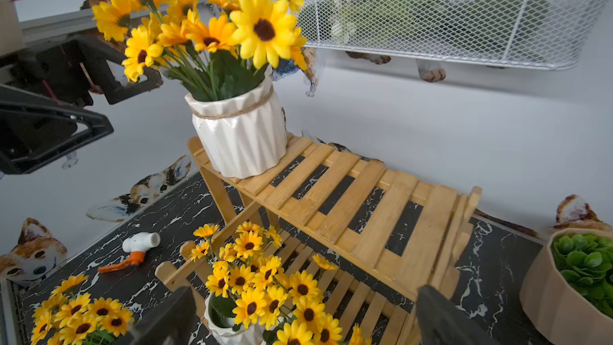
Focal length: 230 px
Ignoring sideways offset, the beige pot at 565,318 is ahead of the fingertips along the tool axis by 0.121 m.
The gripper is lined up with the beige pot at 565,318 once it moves 0.331 m right and 0.203 m down.
